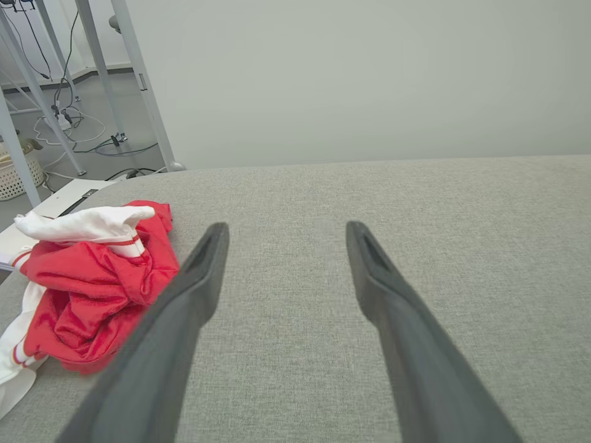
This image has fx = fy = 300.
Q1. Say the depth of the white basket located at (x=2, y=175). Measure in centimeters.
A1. 102.1 cm.

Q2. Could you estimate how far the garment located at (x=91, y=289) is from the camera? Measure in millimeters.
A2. It's 209 mm away.

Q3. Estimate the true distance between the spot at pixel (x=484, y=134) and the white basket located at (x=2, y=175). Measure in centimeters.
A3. About 155.3 cm, straight-line.

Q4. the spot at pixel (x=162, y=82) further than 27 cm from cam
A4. yes

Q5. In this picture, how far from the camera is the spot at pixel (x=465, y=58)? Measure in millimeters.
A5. That's 562 mm.

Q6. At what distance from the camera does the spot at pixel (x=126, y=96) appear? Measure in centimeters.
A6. It's roughly 206.6 cm from the lens.

